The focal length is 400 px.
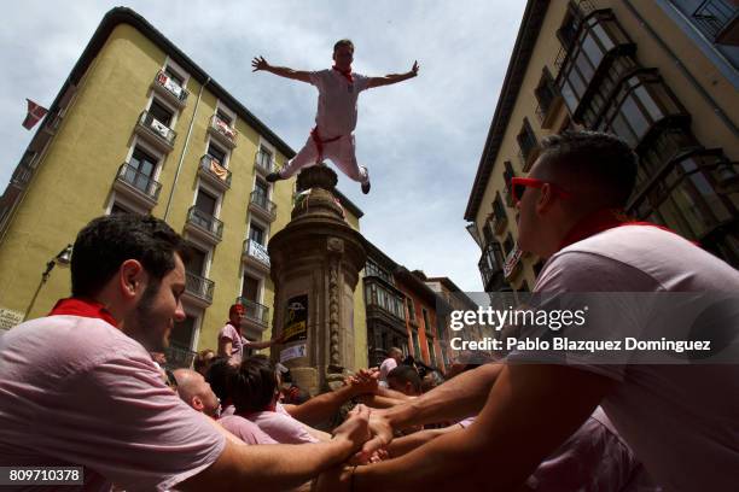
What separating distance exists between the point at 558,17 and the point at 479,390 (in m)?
19.6

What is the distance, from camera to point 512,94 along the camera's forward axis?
70.8 feet

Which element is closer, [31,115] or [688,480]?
[688,480]

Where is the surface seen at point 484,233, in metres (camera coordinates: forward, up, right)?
(27.39, 0.86, 7.81)

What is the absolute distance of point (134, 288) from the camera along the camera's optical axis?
1.68 meters

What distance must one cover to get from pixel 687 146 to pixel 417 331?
26553 millimetres

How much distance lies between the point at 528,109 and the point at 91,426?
22424 mm

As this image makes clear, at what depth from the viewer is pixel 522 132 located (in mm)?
21188

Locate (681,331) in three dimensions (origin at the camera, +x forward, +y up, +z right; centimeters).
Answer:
(107, -23, 83)

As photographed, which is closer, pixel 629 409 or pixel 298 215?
pixel 629 409

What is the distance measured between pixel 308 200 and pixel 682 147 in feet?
31.9

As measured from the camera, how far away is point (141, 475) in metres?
1.18

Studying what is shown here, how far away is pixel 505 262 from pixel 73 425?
23.9 meters

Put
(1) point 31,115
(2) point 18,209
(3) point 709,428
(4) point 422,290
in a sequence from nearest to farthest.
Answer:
(3) point 709,428
(2) point 18,209
(1) point 31,115
(4) point 422,290

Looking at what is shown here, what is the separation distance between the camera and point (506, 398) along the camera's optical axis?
1062 millimetres

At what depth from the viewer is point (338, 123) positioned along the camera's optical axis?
265 inches

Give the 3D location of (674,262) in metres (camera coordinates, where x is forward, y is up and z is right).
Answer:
(1.12, -0.05, 0.85)

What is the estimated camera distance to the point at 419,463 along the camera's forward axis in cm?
118

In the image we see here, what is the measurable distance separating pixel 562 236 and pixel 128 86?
74.4ft

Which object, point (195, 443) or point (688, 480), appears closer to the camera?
point (688, 480)

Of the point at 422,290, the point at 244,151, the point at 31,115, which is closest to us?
the point at 31,115

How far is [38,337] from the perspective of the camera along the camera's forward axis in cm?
121

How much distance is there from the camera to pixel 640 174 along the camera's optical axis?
1213 cm
